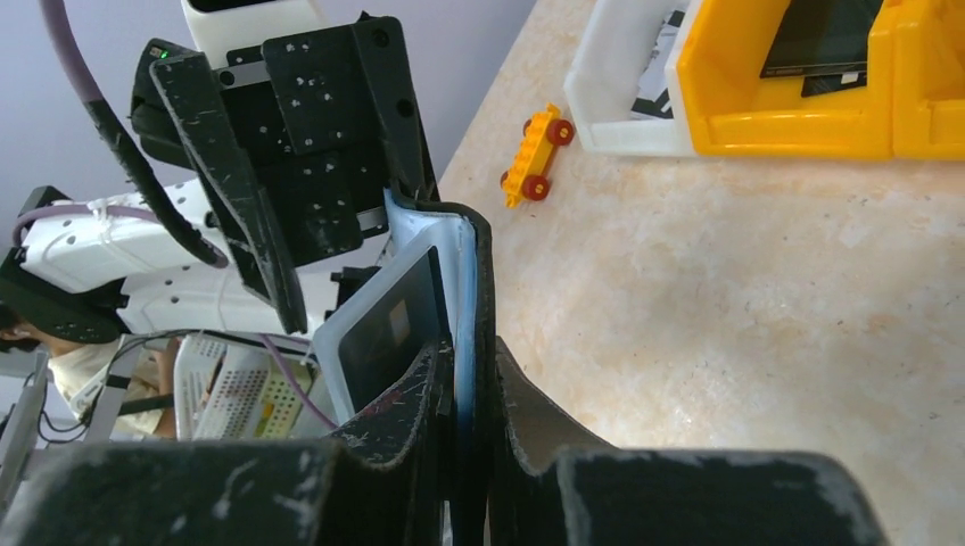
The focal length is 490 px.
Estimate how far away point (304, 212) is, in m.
0.234
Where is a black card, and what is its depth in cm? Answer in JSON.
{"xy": [818, 46], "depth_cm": 32.6}
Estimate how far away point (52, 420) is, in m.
0.707
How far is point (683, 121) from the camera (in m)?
0.346
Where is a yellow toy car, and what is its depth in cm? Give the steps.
Position in the image: (547, 130)
Endpoints: (514, 207), (558, 109)
Span in the image = sqrt((558 - 514)^2 + (207 - 109)^2) = 107 px
Real span ≈ 11.5 cm
Distance from the camera = focal length * real span / span in the image = 490 * 11.5 / 107 = 52.7 cm
